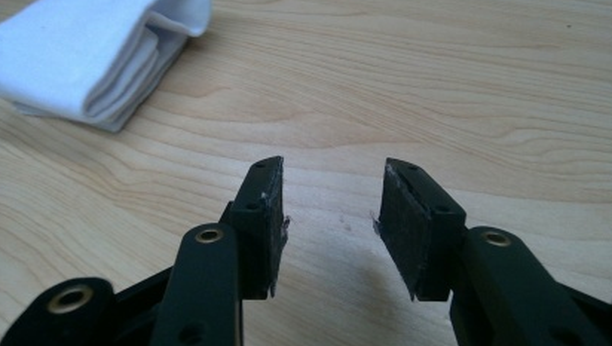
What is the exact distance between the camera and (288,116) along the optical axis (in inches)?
6.57

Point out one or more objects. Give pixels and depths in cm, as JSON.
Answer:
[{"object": "cloth", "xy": [89, 52], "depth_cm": 15.4}]

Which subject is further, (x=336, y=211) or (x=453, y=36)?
(x=453, y=36)

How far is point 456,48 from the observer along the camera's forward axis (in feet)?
0.609

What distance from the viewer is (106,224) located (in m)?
0.140

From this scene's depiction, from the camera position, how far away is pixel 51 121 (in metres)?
0.182

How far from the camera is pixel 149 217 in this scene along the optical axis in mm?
140

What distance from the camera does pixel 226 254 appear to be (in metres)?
0.062

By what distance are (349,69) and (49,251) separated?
0.555 ft

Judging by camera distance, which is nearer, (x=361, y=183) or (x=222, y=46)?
(x=361, y=183)

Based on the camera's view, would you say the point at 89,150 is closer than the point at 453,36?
Yes

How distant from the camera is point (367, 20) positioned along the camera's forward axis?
0.210m

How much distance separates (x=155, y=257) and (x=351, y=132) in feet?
0.335

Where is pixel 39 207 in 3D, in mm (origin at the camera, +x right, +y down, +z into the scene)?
(-124, 16, 149)

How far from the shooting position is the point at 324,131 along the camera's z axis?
0.159 metres

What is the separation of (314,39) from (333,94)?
5.2 cm

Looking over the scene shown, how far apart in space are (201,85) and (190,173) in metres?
0.063

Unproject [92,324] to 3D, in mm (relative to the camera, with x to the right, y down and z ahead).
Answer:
(-34, 24, 51)
